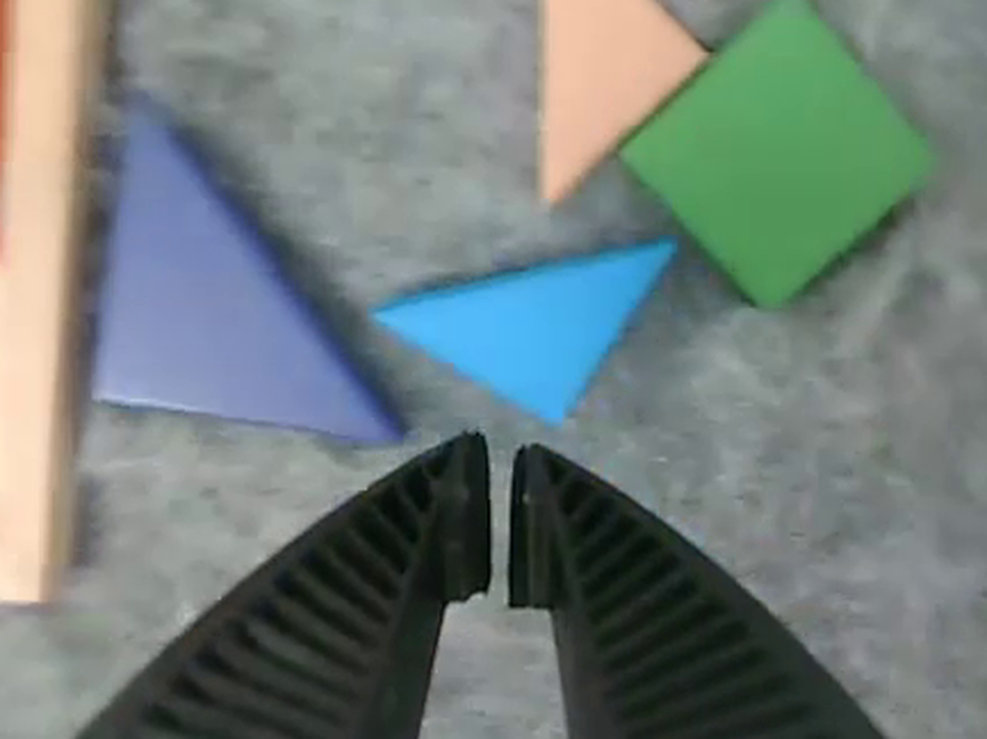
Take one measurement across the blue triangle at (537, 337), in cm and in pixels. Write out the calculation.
Real span ≈ 2.5 cm
Endpoints: (522, 269), (556, 423)
Span in the image = √((556 − 522)² + (423 − 269)²) = 158 px
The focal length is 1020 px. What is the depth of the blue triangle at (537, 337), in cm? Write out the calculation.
Distance = focal length × real span ÷ span in the image = 1020 × 2.5 ÷ 158 = 16.1 cm
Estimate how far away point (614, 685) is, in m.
0.090
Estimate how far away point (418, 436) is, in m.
0.171
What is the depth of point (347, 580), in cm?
10.0
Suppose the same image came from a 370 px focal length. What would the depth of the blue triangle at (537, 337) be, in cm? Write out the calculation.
Distance = focal length × real span ÷ span in the image = 370 × 2.5 ÷ 158 = 5.9 cm
